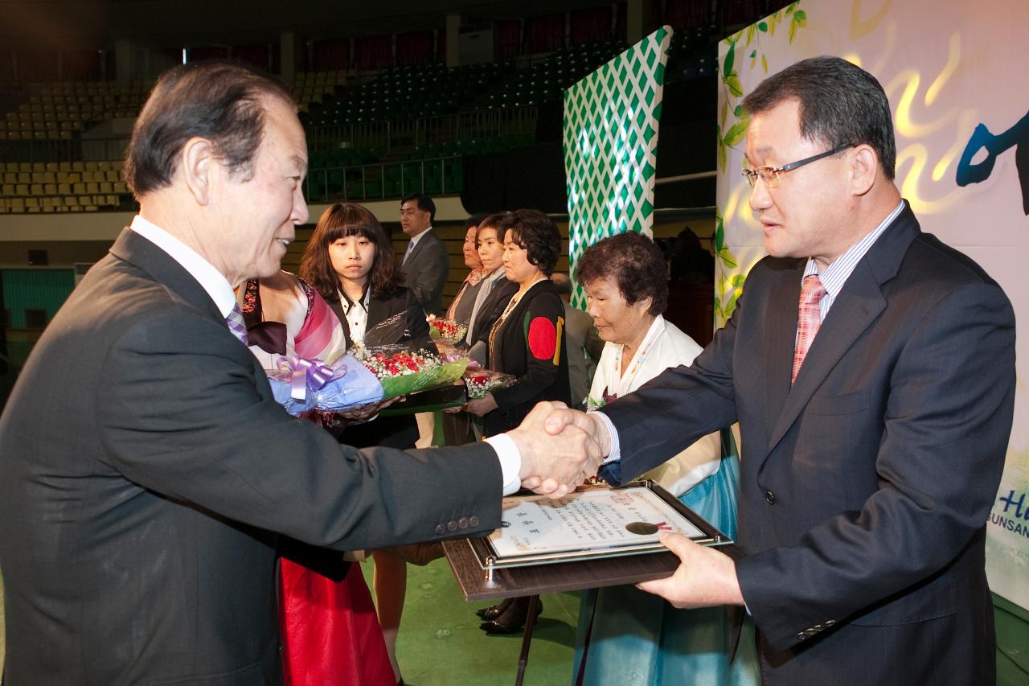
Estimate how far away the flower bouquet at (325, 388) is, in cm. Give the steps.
Edges: (271, 388), (379, 380)
Actual size ≈ 25.2 cm
Size in pixels = √((379 - 271)² + (388 - 380)²) = 108 px
Focal length ≈ 780 px
Distance = focal length · actual size / size in pixels = 780 · 25.2 / 108 = 182.0 cm
